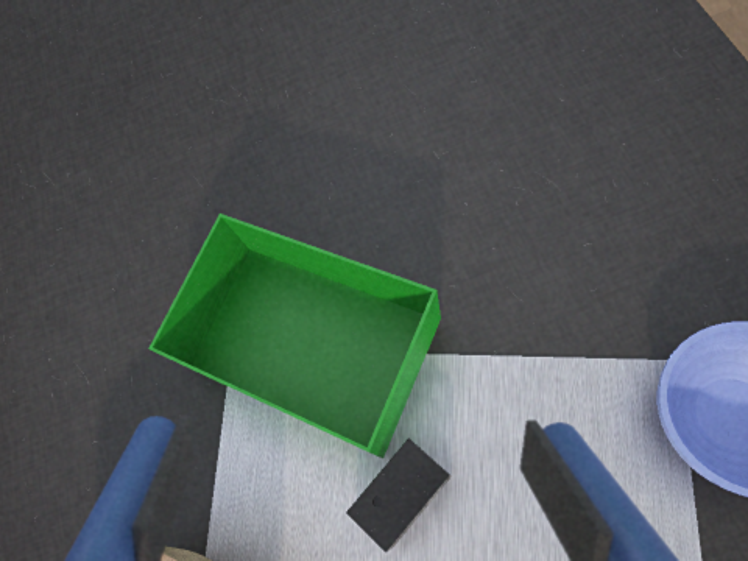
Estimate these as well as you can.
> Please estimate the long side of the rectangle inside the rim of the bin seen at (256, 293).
17.4 cm
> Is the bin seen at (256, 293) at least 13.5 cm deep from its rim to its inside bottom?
no
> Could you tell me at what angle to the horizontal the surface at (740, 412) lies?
0 deg
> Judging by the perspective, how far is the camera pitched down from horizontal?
69 deg
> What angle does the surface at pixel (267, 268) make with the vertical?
90 deg
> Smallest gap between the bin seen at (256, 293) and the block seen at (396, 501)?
0.9 cm
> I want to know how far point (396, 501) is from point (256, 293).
20.7 cm
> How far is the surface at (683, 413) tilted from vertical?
58 deg
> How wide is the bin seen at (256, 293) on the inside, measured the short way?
11.2 cm
